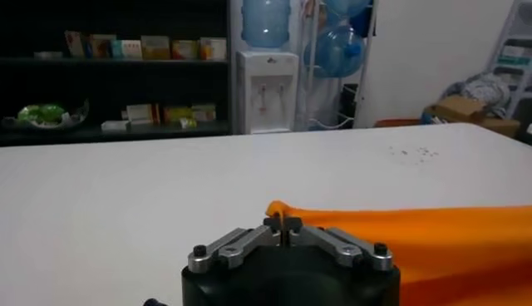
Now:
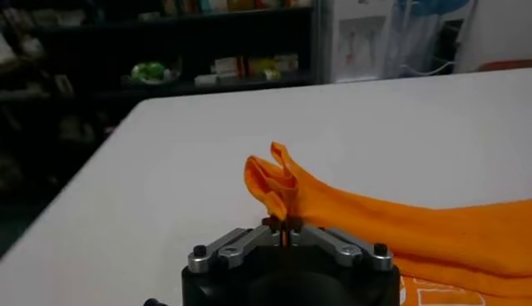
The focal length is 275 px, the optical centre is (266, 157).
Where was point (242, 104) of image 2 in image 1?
[120, 156]
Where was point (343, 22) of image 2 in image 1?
[255, 79]
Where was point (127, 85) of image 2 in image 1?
[11, 128]
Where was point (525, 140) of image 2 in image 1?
[384, 194]
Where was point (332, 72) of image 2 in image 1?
[247, 124]
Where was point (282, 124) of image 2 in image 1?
[157, 179]
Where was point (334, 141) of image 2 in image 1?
[208, 198]
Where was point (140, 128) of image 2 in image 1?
out of view
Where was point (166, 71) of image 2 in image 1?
[65, 115]
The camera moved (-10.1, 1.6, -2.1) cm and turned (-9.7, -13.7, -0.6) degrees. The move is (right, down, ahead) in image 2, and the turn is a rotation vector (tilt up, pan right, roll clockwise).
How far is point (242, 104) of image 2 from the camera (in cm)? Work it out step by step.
Same point in image 1: (120, 156)
Lens distortion: small
Without the rotation = (120, 156) rotated by (9.7, 13.7, 0.6) degrees = (195, 110)
Shift in x = 195 - 242 = -47 px
Pixels from centre = 195 - 266 = -71 px
Depth = (focal length × move right - pixels from centre × move ahead) / shift = (275 × (-10.1) - (-71) × (-2.1)) / (-47) = (-2777.5 - 149.1) / (-47) = -2926.6 / (-47) = 62.3 cm
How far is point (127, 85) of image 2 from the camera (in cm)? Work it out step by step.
Same point in image 1: (11, 128)
Lens distortion: small
Without the rotation = (11, 128) rotated by (9.7, 13.7, 0.6) degrees = (108, 86)
Shift in x = 108 - 127 = -19 px
Pixels from centre = 108 - 266 = -158 px
Depth = (focal length × move right - pixels from centre × move ahead) / shift = (275 × (-10.1) - (-158) × (-2.1)) / (-19) = (-2777.5 - 331.8) / (-19) = -3109.3 / (-19) = 163.6 cm
